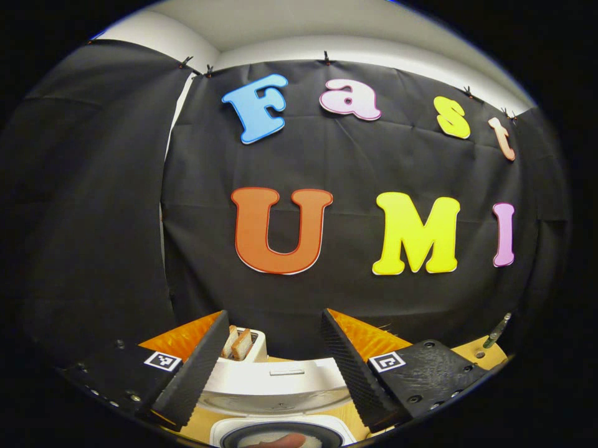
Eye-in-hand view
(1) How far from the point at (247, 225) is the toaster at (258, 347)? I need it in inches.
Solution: 15.9 in
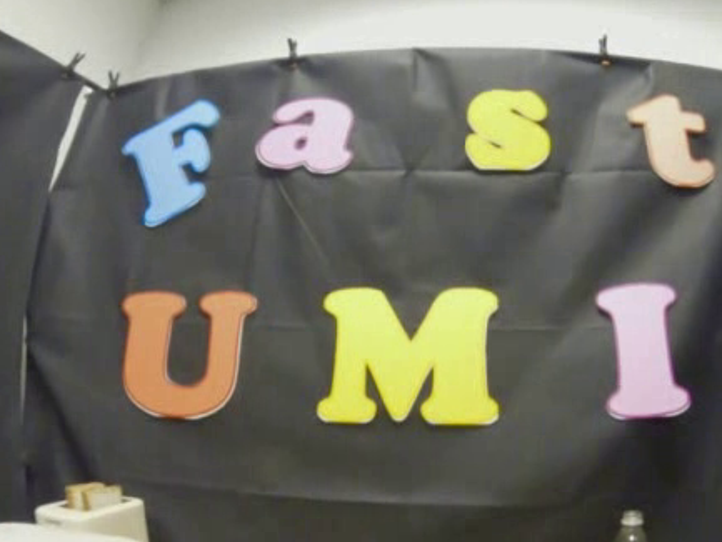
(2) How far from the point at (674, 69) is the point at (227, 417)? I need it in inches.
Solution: 59.8 in
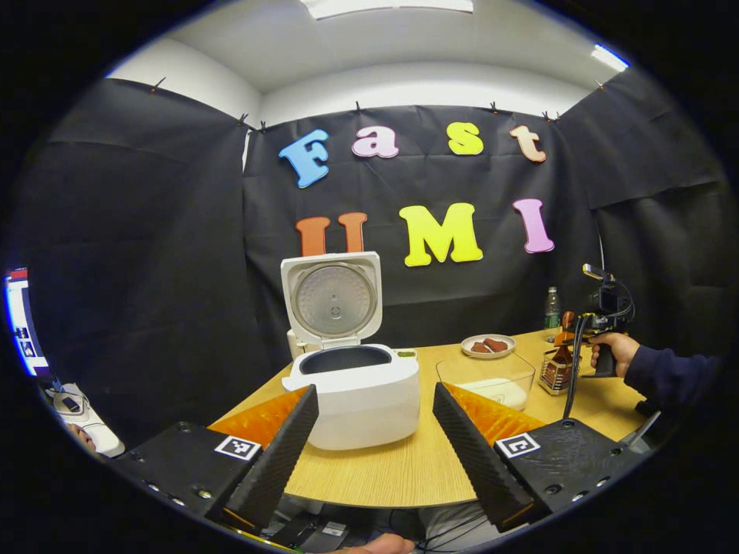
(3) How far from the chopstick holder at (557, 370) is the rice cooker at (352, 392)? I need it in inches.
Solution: 17.8 in
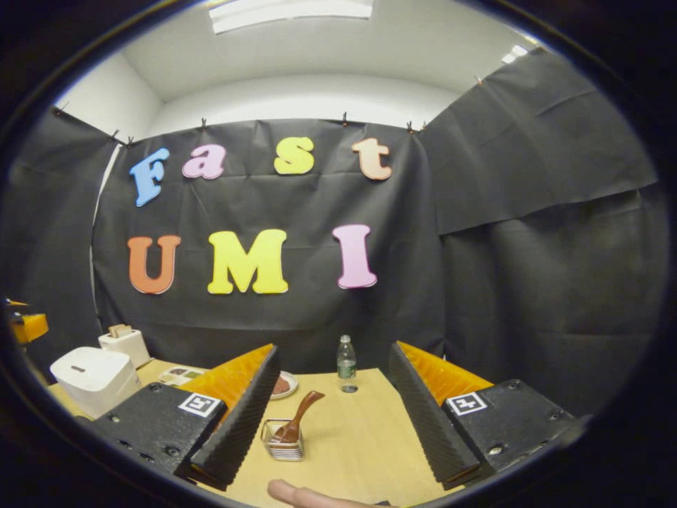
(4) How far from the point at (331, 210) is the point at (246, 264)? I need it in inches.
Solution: 18.6 in
